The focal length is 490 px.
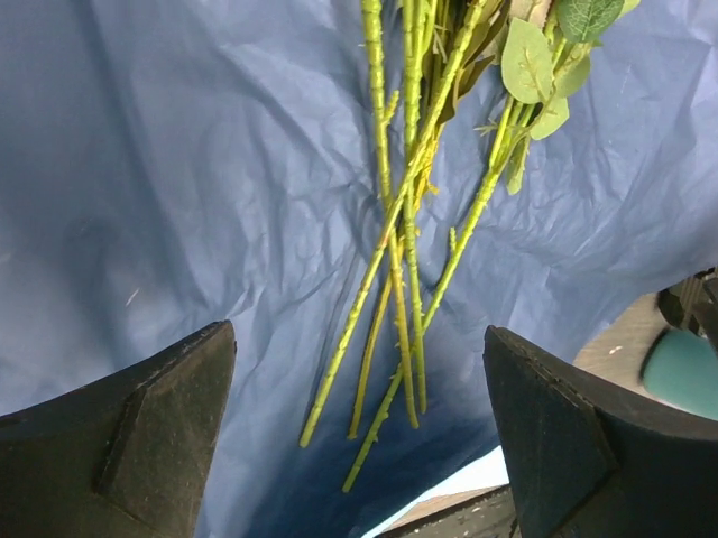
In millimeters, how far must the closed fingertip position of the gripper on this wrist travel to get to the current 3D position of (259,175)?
86

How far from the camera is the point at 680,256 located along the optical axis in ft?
1.37

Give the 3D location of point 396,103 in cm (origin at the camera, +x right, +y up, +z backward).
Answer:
(1.7, 7.6, -22.2)

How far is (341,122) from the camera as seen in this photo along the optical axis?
21.3cm

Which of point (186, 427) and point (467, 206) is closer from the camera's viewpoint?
point (186, 427)

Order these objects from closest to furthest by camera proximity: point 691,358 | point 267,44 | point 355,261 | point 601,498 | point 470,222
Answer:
1. point 601,498
2. point 267,44
3. point 355,261
4. point 470,222
5. point 691,358

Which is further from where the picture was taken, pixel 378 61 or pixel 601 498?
pixel 378 61

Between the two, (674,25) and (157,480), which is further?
(674,25)

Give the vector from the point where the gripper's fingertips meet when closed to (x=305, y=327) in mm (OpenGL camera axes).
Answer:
(-26, -11, -97)

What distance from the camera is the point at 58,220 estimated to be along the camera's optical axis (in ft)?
0.54

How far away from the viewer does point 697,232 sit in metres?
0.41

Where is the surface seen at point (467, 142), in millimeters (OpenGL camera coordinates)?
(58, 67, -257)

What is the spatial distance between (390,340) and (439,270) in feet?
0.16

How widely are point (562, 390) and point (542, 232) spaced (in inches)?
10.16

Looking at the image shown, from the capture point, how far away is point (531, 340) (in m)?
0.40

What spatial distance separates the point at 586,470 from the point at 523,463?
33 mm

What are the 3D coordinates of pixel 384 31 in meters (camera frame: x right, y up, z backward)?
(0.011, 0.099, -0.202)

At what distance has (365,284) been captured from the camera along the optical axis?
9.72 inches

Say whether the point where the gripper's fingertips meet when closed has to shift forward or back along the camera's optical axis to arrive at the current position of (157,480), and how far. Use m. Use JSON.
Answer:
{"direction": "back", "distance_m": 0.055}

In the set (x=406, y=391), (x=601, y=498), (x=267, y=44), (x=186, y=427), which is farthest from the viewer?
(x=406, y=391)

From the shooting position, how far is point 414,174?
0.22 m

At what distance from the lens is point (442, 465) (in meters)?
0.39

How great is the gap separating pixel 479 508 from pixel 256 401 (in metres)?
0.33

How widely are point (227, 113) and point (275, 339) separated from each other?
108 millimetres

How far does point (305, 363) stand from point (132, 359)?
3.43 inches

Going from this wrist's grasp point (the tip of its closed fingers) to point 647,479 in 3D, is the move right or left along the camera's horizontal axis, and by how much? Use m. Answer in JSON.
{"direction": "right", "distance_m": 0.039}

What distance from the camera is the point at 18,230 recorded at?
158mm
